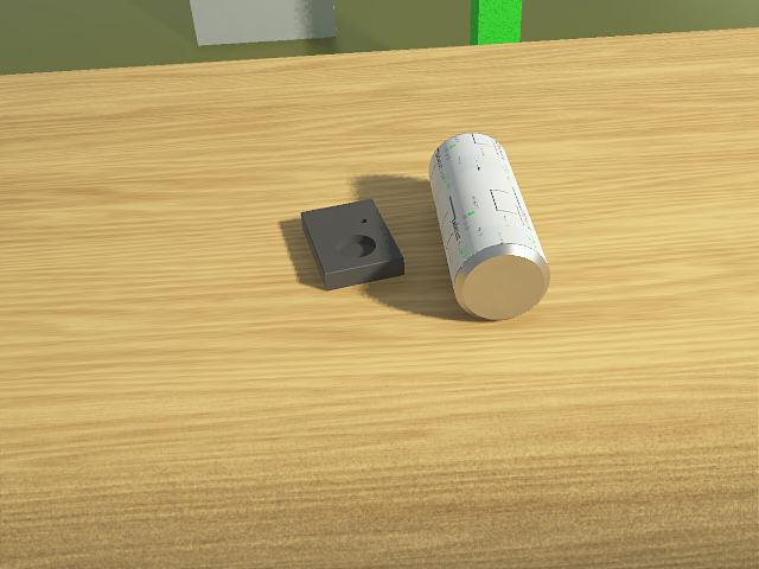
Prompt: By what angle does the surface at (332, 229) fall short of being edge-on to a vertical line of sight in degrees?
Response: 90°

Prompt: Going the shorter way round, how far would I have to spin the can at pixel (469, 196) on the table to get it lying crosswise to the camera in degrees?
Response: 86°

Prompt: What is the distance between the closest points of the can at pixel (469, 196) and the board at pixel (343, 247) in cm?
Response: 2.5 cm

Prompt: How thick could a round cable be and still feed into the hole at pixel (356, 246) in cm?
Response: 2.5 cm

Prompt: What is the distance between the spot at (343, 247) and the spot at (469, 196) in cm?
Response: 9.0 cm

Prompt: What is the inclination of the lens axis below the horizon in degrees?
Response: 38°

